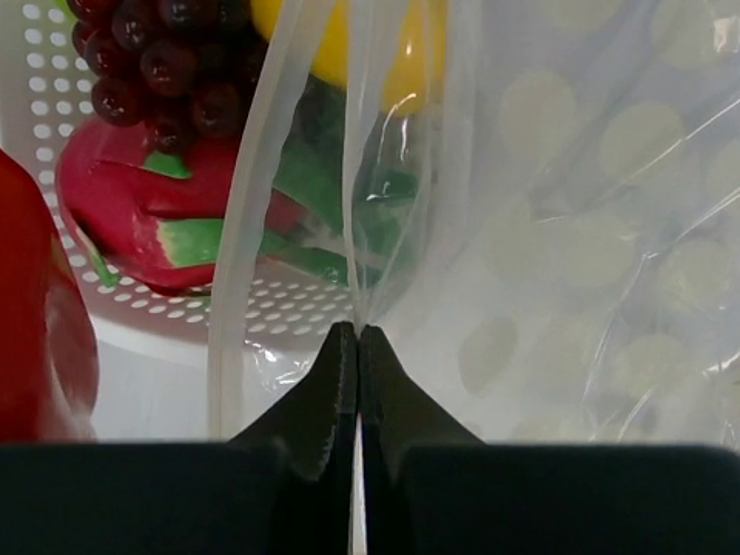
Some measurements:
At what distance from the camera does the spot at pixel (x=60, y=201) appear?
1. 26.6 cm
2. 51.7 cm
1
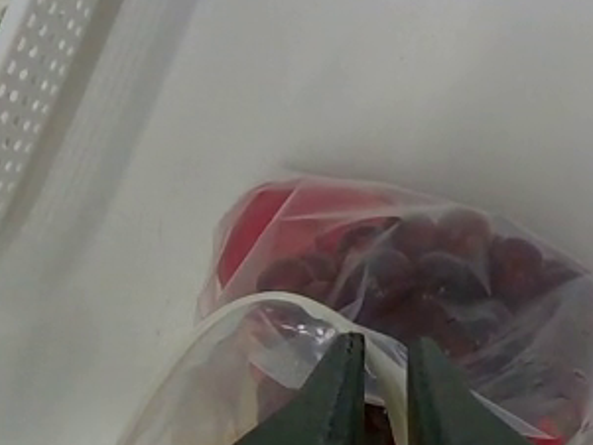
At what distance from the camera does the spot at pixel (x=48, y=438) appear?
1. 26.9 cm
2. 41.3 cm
2
